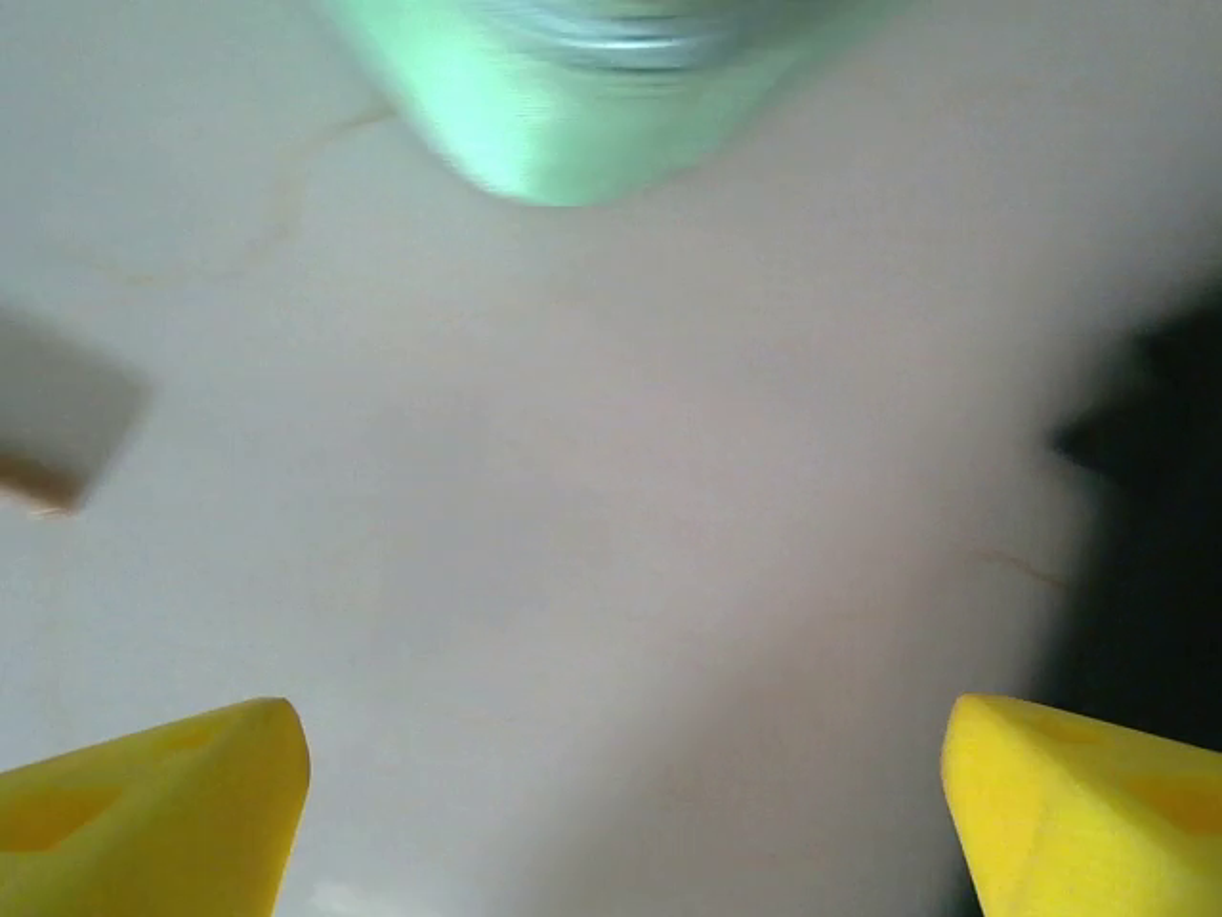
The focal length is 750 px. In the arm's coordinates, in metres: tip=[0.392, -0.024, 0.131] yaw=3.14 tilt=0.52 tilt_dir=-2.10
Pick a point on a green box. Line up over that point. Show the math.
Green box: at (575, 98)
Where the gripper would land: (511, 588)
Error right in the picture ≈ 0.004 m
Error up in the picture ≈ 0.099 m
Picture right, in the arm's axes = (cos(yaw), sin(yaw)) = (cos(3.14), sin(3.14)) = (-1.000, 0.002)
Picture up, in the arm's axes = (-sin(yaw), cos(yaw)) = (-0.002, -1.000)
Move = error right × picture right + error up × picture up = 0.004 × (-1.000, 0.002) + 0.099 × (-0.002, -1.000) = (-0.004, -0.099) m
Target = tip + move = (0.392, -0.024) + (-0.004, -0.099) = (0.388, -0.123) m
Distance to move = √((-0.004)² + (-0.099)²) = 0.099 m
Lined up to begin with (within 0.02 m)? 0.099 ≥ 0.02, so no
